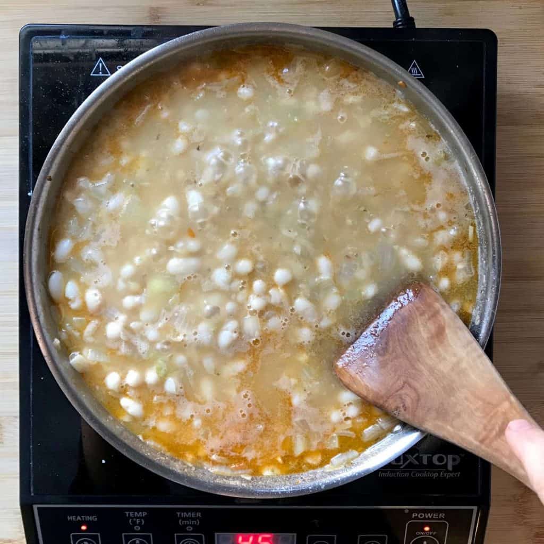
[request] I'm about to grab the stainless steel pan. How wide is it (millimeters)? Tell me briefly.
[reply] roughly 277 millimeters
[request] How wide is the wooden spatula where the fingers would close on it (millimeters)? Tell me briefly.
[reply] Roughly 65 millimeters.
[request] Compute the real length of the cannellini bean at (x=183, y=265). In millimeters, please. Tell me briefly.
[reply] 21 millimeters, roughly.
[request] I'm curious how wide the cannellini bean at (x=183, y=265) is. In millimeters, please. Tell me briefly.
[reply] Close to 10 millimeters.
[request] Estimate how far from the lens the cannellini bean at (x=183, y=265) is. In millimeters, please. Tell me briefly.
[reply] I'd estimate 569 millimeters.
